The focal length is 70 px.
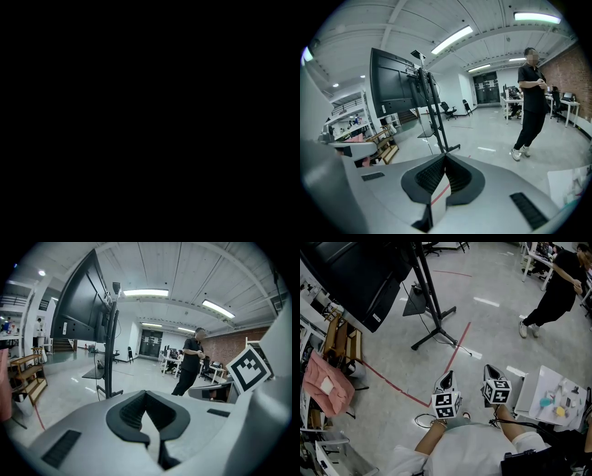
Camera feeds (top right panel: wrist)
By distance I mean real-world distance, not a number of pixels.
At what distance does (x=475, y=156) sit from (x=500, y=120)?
1984mm

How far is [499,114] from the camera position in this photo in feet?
9.106

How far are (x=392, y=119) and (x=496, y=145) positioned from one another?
4816 millimetres

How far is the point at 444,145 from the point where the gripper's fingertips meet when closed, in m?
1.596

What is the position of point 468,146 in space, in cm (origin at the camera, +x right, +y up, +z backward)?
(46.9, -58.2, -140.3)

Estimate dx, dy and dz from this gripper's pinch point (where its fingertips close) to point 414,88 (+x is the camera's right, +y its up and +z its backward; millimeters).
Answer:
(-367, 414, -629)

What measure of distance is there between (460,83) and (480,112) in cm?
201.6

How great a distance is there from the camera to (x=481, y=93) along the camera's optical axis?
502.8 centimetres

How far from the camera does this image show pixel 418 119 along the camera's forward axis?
185.56 inches

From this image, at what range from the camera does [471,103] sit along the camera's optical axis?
4.399 meters

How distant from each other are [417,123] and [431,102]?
10.261 feet

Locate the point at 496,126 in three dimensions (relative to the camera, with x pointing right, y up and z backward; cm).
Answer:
(157.0, -22.9, -189.0)

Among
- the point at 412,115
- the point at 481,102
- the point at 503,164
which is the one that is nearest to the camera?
the point at 503,164

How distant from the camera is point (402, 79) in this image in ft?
2.003

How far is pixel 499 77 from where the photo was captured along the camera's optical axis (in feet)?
12.237

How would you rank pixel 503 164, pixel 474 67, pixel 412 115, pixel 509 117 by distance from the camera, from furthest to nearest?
pixel 412 115, pixel 474 67, pixel 509 117, pixel 503 164

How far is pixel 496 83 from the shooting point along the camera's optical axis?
4.101 meters

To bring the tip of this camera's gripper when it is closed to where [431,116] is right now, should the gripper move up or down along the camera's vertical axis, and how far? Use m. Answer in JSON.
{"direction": "up", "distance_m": 0.082}

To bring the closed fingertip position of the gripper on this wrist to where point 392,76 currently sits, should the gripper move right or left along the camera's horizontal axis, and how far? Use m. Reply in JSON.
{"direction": "left", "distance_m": 0.505}

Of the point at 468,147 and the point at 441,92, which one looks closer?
the point at 468,147

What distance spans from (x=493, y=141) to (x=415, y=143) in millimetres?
2084

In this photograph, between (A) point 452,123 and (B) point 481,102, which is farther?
(B) point 481,102

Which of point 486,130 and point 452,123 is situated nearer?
point 486,130

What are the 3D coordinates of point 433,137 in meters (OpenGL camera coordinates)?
(-0.415, -0.586, -2.155)

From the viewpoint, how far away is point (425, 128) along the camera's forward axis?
2949 mm

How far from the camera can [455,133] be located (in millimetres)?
2096

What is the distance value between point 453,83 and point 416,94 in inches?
131.39
